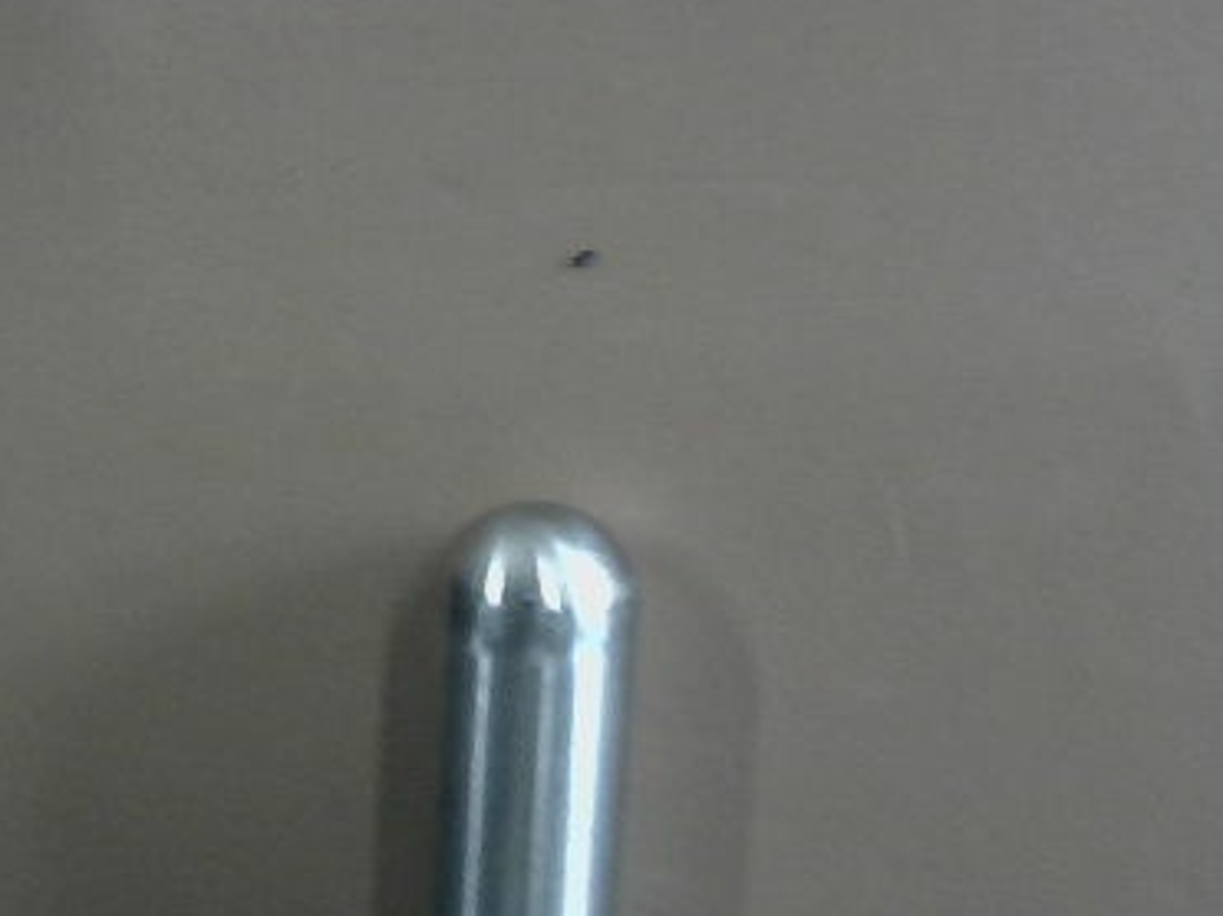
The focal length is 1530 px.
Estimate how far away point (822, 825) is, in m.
0.188
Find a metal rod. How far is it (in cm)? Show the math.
Location: (545, 604)
Edge pixels: (446, 792), (617, 798)
Size in the image = √((617 - 446)² + (798 - 792)²) = 171 px
True size ≈ 2.2 cm
Depth = focal length · true size / size in the image = 1530 · 2.2 / 171 = 19.7 cm
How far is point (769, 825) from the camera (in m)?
0.190
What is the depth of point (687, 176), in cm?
17.9
